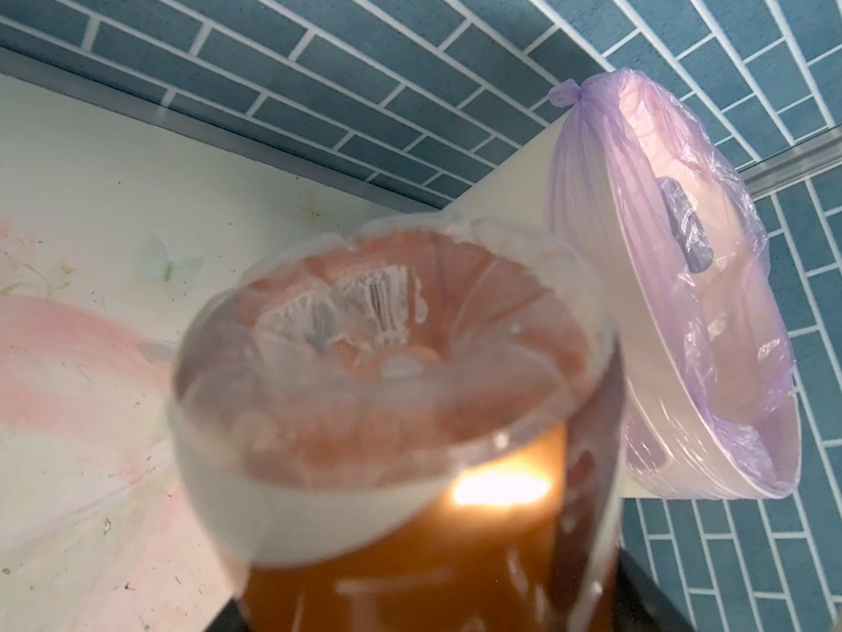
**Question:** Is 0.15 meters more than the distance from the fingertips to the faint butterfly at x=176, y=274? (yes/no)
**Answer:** No

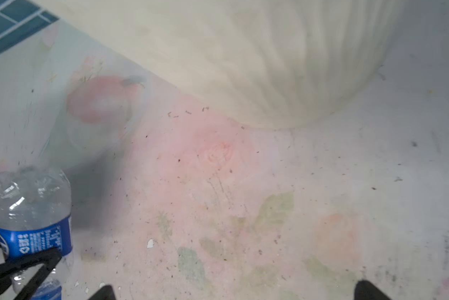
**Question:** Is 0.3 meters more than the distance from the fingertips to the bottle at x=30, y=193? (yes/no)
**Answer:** Yes

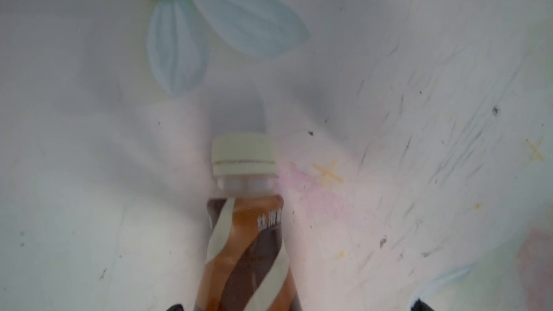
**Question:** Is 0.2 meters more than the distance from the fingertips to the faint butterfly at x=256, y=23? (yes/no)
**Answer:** Yes

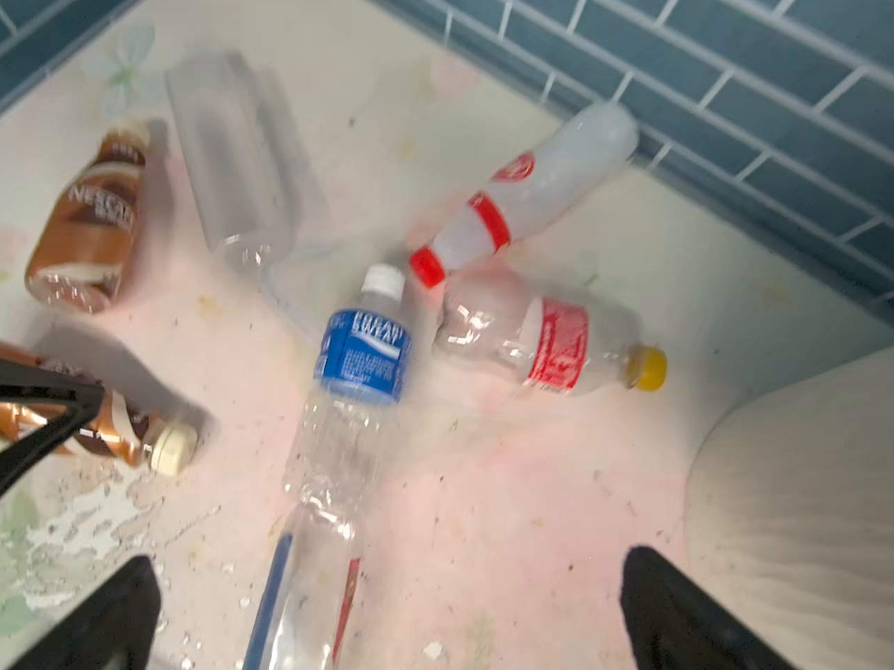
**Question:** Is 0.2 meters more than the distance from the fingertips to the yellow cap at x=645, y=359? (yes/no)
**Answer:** No

